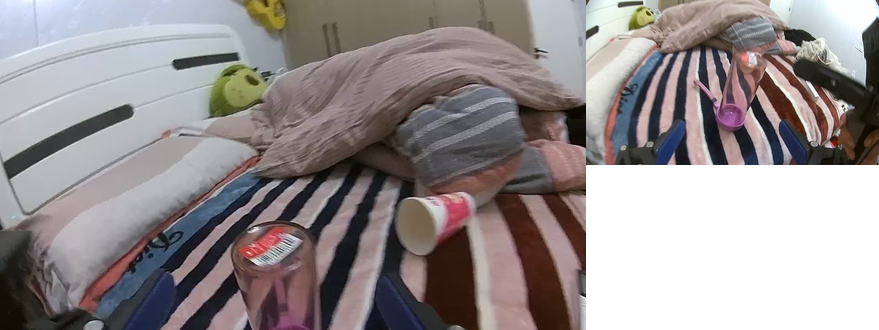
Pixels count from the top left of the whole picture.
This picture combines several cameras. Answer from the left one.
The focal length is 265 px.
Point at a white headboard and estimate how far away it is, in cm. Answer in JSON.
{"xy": [102, 101], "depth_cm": 73.5}
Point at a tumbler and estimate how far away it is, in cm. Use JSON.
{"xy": [283, 303], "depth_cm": 16.6}
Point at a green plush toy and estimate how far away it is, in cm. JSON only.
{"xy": [237, 88], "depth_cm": 116.0}
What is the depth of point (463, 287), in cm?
24.9
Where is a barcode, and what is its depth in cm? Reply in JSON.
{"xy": [272, 245], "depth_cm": 17.4}
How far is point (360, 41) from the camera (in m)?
1.689
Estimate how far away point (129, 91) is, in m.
0.825
